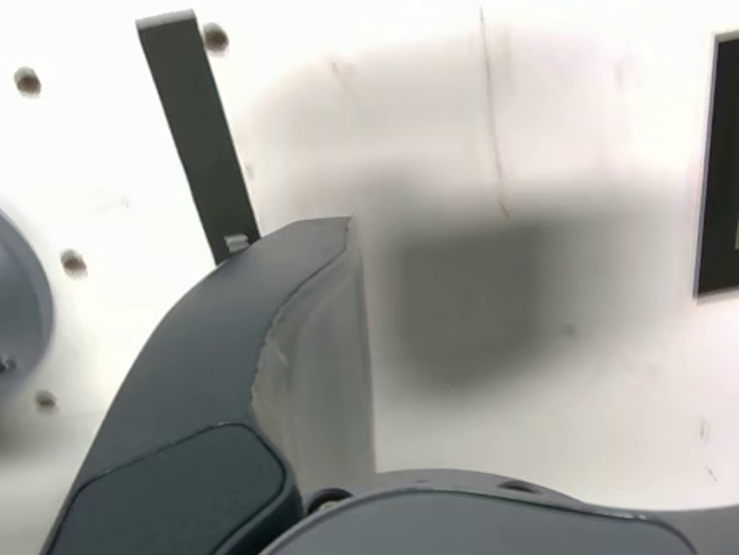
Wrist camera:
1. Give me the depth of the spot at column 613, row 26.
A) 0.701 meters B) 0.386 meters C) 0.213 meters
C
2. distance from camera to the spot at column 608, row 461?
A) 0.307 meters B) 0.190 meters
A
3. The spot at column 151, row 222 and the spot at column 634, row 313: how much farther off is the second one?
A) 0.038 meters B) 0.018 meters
A
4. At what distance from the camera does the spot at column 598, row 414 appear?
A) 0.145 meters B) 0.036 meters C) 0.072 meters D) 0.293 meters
D
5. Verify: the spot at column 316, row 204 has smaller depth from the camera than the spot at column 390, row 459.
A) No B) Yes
B
